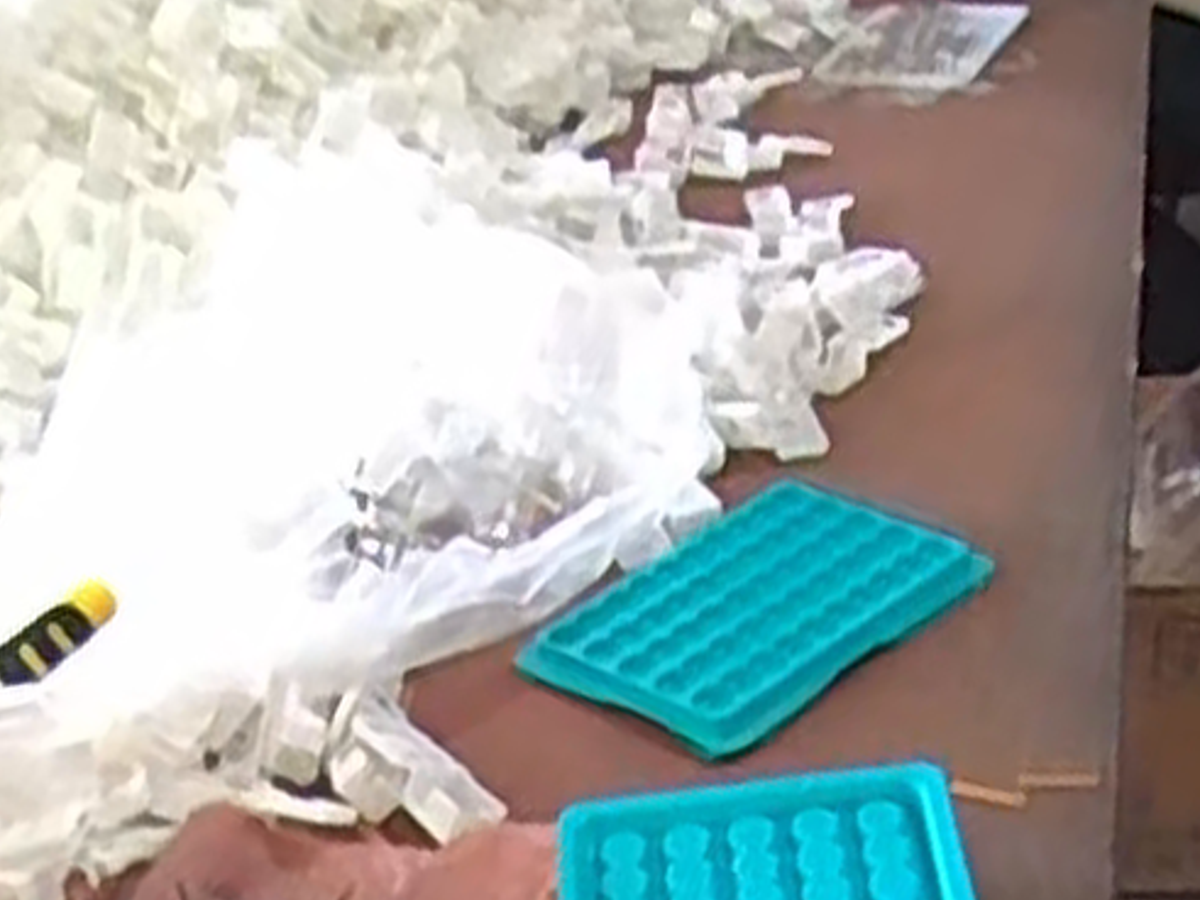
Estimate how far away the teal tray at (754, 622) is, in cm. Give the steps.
Opposite edges: (516, 664), (992, 562)
Real span ≈ 15.6 cm
Apparent span = √((992 - 516)² + (664 - 562)²) = 487 px
Focal length ≈ 1920 px
Depth = focal length × real span / apparent span = 1920 × 15.6 / 487 = 61.5 cm
